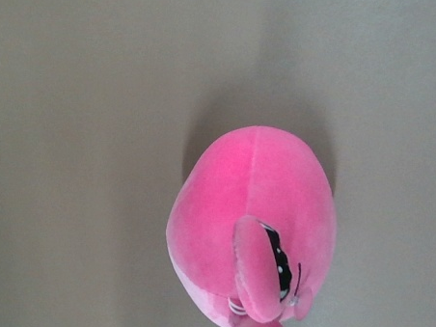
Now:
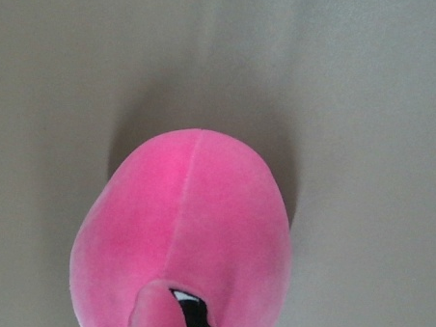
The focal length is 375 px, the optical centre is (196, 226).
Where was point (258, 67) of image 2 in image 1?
[295, 76]
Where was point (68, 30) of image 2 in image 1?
[150, 66]
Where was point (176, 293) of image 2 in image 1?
[260, 223]
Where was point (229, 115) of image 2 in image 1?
[275, 115]
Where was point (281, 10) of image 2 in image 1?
[309, 33]
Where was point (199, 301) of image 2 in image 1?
[274, 231]
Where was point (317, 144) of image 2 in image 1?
[347, 129]
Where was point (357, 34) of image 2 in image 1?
[369, 43]
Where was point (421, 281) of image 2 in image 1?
out of view
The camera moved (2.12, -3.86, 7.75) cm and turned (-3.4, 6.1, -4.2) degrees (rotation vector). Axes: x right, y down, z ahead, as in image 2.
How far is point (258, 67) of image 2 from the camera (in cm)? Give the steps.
Same point in image 1: (295, 76)
Lens distortion: small
Corrected for the turn = (295, 76) rotated by (3.4, -6.1, 4.2) degrees = (267, 60)
Shift in x = 267 - 258 = 9 px, too small to triangulate
Depth by eye ≈ 23.9 cm
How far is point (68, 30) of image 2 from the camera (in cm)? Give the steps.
Same point in image 1: (150, 66)
Lens distortion: small
Corrected for the turn = (150, 66) rotated by (3.4, -6.1, 4.2) degrees = (120, 31)
Shift in x = 120 - 68 = 52 px
Pixels from centre = 120 - 196 = -76 px
Depth = (focal length * move right - pixels from centre * move ahead) / shift = (375 * 2.12 - (-76) * 7.75) / 52 = (795 - (-589)) / 52 = 1384 / 52 = 26.6 cm
